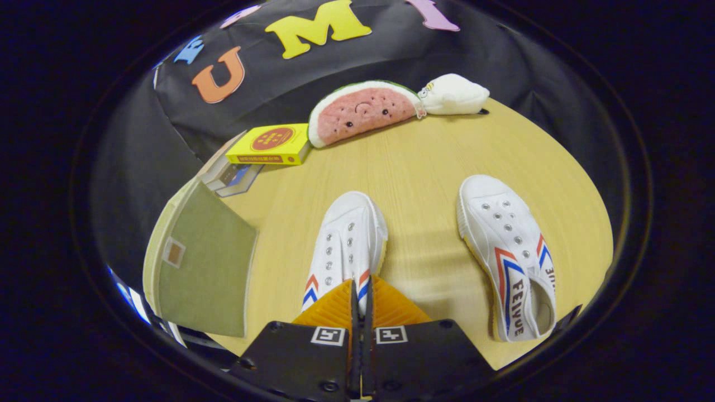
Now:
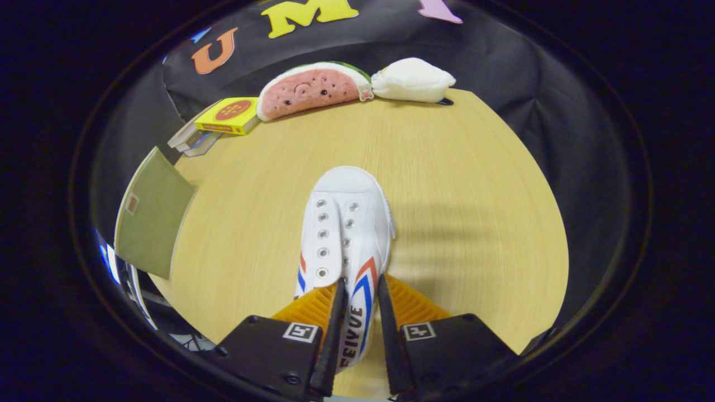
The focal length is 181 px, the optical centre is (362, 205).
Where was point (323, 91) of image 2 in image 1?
[384, 111]
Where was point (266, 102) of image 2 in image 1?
[323, 125]
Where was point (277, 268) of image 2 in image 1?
[453, 284]
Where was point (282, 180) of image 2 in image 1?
[399, 200]
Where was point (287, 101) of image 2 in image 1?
[348, 123]
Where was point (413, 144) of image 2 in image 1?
[494, 152]
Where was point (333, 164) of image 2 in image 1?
[446, 177]
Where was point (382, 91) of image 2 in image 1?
[435, 107]
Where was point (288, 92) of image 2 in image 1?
[349, 113]
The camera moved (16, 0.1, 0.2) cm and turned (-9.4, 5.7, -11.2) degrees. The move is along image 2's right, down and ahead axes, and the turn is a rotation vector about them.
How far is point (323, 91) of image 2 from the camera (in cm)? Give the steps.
In image 1: (384, 111)
Lens distortion: too large to triangulate
Depth by eye ≈ 32.6 cm
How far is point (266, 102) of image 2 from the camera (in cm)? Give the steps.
In image 1: (323, 125)
Lens distortion: too large to triangulate
Depth by eye ≈ 32.4 cm
